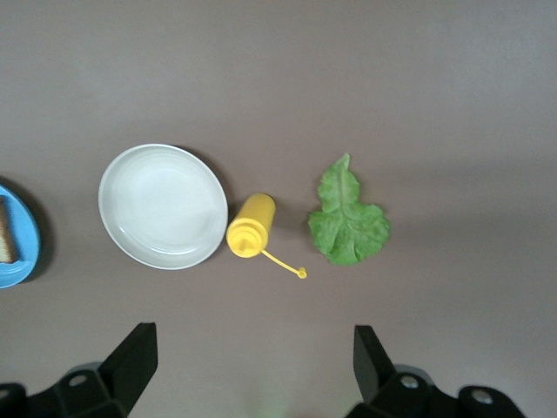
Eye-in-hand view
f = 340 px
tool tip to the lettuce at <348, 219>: 0.364 metres.
